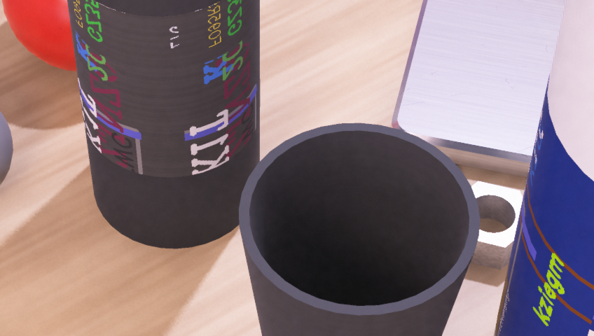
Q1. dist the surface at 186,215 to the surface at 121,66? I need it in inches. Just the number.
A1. 3

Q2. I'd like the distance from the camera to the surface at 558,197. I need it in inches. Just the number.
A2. 15

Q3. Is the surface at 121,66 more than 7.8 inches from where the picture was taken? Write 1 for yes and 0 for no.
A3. 1

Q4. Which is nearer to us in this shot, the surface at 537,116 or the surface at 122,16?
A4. surface at 122,16

